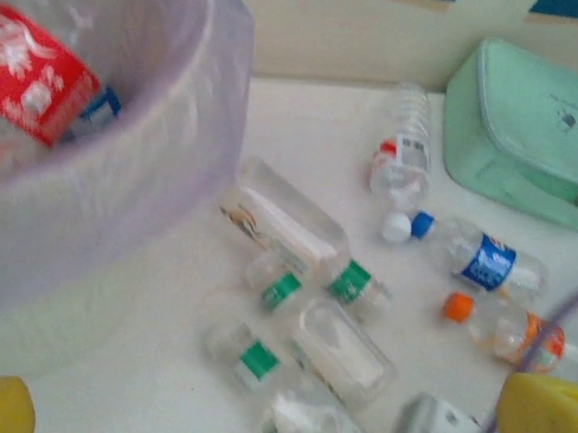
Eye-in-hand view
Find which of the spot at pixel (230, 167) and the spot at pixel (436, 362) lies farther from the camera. The spot at pixel (436, 362).
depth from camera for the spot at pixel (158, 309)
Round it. 43 centimetres.
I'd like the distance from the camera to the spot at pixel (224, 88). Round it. 20 centimetres.
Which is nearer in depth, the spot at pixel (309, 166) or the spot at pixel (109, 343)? The spot at pixel (109, 343).
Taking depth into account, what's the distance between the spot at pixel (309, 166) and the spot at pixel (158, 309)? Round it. 26 centimetres.
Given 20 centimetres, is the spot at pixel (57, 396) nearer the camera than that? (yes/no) No.
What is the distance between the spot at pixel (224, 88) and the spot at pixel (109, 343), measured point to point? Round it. 30 centimetres.
